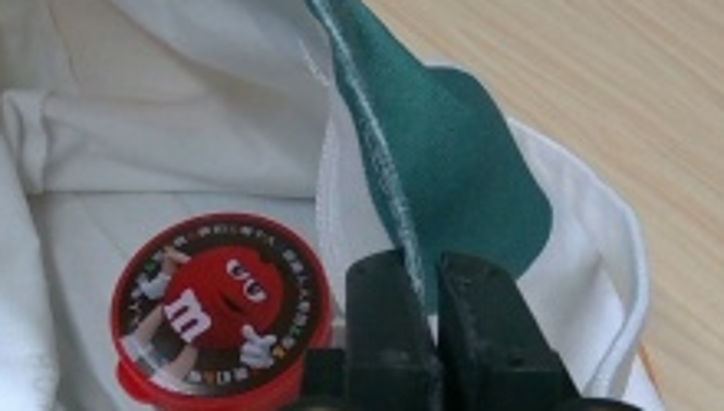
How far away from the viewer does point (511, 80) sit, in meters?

Approximately 0.371 meters.

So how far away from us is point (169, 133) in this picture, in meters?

Approximately 0.303 meters.

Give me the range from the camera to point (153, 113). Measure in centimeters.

Approximately 30.1 centimeters.

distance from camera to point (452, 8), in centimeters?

Approximately 40.4 centimeters.

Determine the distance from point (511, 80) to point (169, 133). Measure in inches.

Approximately 6.9 inches.

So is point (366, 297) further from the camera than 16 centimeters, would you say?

No.

